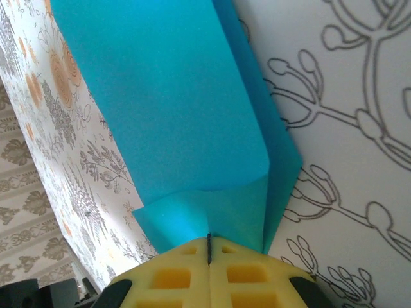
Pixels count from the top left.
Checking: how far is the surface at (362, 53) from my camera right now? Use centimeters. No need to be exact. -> ~4cm.
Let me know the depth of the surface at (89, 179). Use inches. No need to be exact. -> ~8in.
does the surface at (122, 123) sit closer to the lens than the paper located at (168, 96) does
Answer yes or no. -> No.
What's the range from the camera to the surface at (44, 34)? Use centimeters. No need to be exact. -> ~18cm.
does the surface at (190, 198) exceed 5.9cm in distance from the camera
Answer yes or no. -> Yes.
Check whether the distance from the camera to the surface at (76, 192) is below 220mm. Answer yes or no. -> No.
